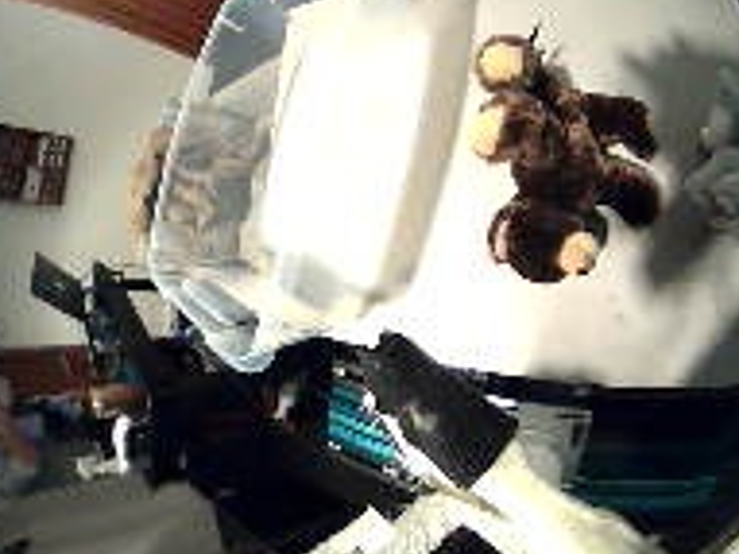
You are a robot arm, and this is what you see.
From where this photo was taken, how far away is pixel (x=241, y=327) in centimeters? Format: JSON
Answer: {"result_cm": 29.9}
What's the depth to pixel (x=87, y=203) in centimeters? Format: JSON
Answer: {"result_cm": 151.2}
what depth is pixel (x=129, y=133) at
Give it in centimeters. Format: JSON
Answer: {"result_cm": 167.1}
Which object lies further away from the lens, pixel (x=423, y=242) or pixel (x=516, y=56)? Format: JSON
Answer: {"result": "pixel (x=423, y=242)"}
What's the distance to pixel (x=582, y=253) from the camera position in centimeters? Format: JSON
Answer: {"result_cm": 19.2}
Measure pixel (x=241, y=327) to pixel (x=129, y=133), straight line. Give it in centimeters. Format: JSON
Answer: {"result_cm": 251.4}
